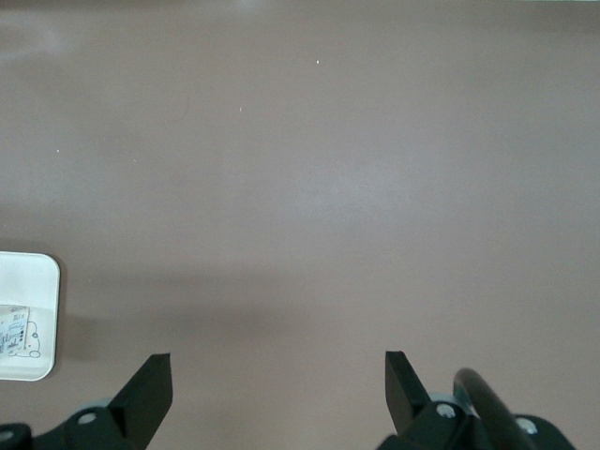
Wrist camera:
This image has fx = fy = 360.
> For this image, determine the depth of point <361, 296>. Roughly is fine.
~62 centimetres
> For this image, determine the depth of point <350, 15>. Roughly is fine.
~62 centimetres
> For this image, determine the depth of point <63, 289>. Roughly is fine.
~62 centimetres
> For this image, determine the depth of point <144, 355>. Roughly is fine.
~63 centimetres
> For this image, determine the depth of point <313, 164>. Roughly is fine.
~62 centimetres
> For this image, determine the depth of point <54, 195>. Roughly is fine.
~62 centimetres
